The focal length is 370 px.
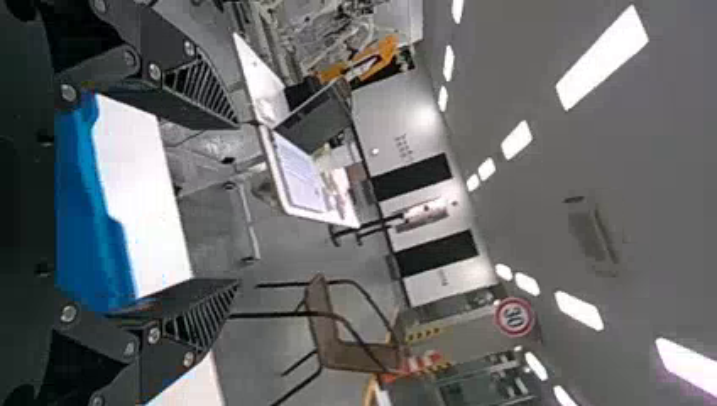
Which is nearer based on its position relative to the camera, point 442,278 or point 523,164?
point 523,164

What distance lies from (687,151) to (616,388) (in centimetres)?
350.9

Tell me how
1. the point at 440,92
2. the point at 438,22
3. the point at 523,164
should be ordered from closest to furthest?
the point at 523,164
the point at 438,22
the point at 440,92

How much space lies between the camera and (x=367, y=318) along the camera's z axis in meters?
5.251

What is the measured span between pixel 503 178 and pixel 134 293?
21.219 ft

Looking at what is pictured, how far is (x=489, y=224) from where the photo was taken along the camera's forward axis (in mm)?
8259

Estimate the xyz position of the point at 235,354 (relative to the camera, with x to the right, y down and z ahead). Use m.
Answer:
(-0.638, 0.762, 1.817)

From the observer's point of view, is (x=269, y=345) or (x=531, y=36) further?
(x=531, y=36)

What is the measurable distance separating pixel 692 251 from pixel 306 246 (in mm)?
2960

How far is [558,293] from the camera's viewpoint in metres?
5.308

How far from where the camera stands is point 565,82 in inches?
126.17

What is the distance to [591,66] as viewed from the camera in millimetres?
2779

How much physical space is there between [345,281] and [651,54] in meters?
2.353

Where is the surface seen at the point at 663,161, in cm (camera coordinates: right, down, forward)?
(202.8, -26.9, 246.6)

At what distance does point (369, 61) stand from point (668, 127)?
485.5 centimetres

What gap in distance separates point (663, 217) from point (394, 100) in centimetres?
665.9

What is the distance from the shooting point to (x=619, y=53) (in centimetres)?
243.7

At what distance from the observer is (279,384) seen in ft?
6.970

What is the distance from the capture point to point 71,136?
27.5cm

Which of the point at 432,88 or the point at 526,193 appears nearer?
the point at 526,193

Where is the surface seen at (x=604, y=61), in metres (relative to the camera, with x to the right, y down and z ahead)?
(1.729, -1.005, 2.620)

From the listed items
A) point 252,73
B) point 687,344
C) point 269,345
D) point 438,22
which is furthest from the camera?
point 438,22

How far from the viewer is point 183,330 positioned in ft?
0.426
